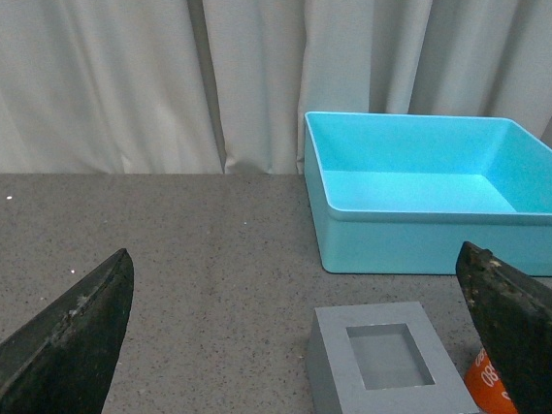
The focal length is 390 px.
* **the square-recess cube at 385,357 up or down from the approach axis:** down
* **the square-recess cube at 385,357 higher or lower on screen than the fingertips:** lower
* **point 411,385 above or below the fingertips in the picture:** below
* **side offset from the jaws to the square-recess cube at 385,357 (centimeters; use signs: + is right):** +9.1
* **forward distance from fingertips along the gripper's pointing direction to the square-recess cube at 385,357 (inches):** 4.3
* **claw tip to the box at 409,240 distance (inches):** 13.5
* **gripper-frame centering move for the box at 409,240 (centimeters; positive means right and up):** +15.5, -18.6
